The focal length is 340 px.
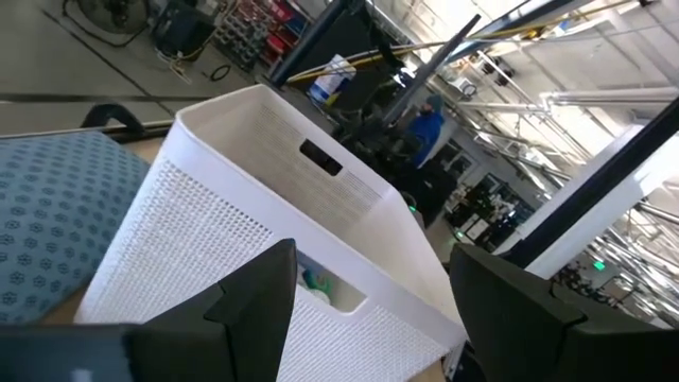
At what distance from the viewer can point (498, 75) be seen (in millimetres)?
4737

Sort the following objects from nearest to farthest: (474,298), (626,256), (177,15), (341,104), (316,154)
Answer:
(474,298) < (316,154) < (341,104) < (177,15) < (626,256)

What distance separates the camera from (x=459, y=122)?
4.968m

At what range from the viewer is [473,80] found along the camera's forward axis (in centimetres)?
486.2

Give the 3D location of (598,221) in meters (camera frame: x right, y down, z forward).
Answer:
(2.278, 0.240, 3.020)

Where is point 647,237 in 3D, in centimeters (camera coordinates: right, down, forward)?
(374.4, 52.7, 416.7)

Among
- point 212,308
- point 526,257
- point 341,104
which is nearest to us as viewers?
point 212,308

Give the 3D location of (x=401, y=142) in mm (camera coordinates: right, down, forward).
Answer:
(115, -100, 668)

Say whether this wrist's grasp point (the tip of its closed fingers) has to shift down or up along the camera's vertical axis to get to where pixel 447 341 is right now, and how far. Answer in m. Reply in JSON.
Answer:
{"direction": "down", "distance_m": 0.086}

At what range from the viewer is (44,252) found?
259mm

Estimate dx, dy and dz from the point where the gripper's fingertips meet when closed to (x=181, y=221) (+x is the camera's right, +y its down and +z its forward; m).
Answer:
(-0.114, -0.002, 0.111)

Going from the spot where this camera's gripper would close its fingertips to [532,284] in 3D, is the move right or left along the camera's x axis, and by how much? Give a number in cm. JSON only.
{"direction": "right", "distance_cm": 3.1}

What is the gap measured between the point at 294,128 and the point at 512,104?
4.996m

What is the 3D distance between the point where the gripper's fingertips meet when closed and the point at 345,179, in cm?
37.0

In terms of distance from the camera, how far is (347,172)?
472 mm

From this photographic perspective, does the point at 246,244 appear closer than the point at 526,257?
Yes

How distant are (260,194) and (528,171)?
5.339 m

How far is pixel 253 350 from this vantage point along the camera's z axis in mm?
69

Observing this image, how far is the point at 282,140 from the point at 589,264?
5.218 m

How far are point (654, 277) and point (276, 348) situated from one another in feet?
18.766

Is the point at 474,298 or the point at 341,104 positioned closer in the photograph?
the point at 474,298

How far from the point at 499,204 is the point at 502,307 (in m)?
5.074

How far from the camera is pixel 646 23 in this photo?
8.796 ft

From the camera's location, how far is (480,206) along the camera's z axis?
15.520 ft

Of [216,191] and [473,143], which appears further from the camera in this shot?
[473,143]

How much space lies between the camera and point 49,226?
0.271 metres

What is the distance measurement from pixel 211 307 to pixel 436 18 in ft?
15.199
